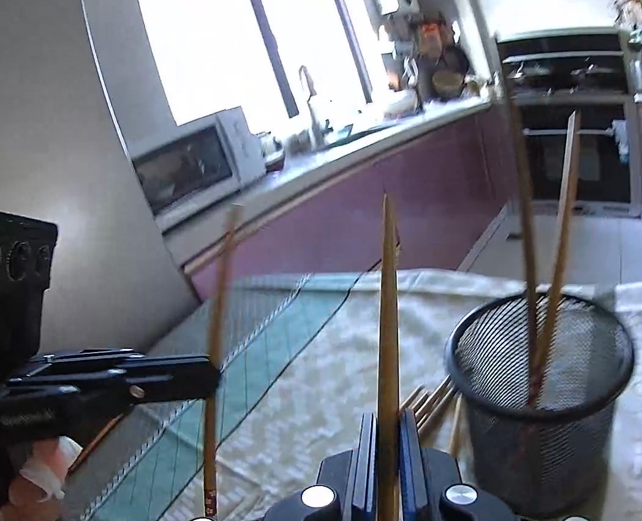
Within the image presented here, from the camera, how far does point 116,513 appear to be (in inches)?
9.94

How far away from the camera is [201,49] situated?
1.463 metres

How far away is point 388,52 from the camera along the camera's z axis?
214.4 centimetres

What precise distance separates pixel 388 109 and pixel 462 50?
1063 millimetres

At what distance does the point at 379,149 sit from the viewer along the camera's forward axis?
122.9cm

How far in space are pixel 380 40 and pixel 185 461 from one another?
2483 millimetres

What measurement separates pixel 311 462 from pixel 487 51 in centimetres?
293.7

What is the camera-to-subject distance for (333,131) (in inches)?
69.14

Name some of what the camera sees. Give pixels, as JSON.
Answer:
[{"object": "mesh cup", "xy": [541, 398]}]

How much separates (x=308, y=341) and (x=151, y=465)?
21.1 cm

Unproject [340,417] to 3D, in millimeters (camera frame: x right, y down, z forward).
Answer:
(13, 122, 278)

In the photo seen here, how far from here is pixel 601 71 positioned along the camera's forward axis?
5.286 ft

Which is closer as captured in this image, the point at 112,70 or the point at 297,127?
the point at 112,70

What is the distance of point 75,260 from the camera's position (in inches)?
19.49

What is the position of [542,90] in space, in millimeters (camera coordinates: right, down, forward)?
(1285, -1132, 1880)

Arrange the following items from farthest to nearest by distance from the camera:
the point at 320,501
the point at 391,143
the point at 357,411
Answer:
1. the point at 391,143
2. the point at 357,411
3. the point at 320,501

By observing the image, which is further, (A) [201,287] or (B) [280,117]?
(B) [280,117]

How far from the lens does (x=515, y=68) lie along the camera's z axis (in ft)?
6.871
